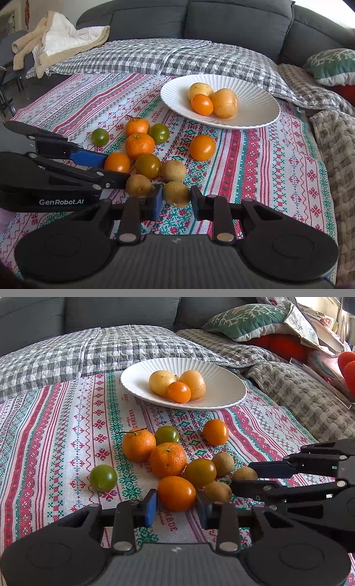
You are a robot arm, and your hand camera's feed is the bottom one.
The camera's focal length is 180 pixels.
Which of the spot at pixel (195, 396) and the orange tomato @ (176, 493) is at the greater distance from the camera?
The spot at pixel (195, 396)
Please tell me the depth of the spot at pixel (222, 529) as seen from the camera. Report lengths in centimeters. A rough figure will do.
~7 centimeters
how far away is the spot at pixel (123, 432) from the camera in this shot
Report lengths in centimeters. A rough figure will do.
~23 centimeters
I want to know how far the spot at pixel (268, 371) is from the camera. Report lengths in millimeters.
~388 millimeters
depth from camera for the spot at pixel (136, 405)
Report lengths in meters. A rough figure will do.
~0.27 meters
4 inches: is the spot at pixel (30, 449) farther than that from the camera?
Yes
